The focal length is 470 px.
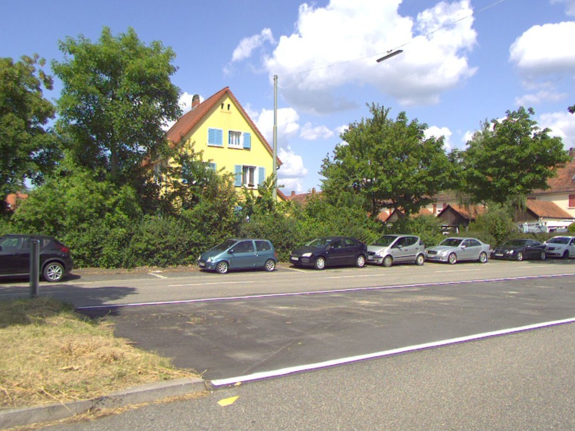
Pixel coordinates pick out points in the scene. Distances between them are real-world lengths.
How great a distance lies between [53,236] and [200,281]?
26.0 feet

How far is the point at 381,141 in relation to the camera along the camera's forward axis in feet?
90.7

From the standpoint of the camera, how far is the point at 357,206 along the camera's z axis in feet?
89.2

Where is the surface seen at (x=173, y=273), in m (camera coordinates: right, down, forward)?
(-4.37, 2.13, 17.60)

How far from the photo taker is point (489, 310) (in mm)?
8461

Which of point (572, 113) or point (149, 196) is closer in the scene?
point (149, 196)

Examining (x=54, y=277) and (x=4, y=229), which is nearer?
(x=54, y=277)

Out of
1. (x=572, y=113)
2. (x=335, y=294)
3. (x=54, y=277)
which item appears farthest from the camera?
(x=572, y=113)

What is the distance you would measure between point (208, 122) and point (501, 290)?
939 inches

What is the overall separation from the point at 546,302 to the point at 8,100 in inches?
749

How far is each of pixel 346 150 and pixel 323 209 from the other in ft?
13.3

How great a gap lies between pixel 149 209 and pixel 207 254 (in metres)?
3.89

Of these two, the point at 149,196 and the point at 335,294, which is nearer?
the point at 335,294

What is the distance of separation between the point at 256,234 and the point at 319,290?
1141cm

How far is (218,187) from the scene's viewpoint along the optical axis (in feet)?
69.9

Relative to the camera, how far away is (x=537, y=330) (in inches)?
274

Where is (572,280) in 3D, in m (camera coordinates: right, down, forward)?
(8.04, 1.79, 14.17)

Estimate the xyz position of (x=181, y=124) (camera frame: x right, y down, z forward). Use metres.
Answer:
(-7.32, -6.04, 31.95)

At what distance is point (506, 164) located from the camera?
35.6m

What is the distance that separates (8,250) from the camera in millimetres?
14497

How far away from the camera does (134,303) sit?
892cm

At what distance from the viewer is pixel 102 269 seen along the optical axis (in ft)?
59.0

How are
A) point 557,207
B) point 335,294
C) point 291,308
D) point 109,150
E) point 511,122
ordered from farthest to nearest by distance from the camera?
point 557,207 → point 511,122 → point 109,150 → point 335,294 → point 291,308
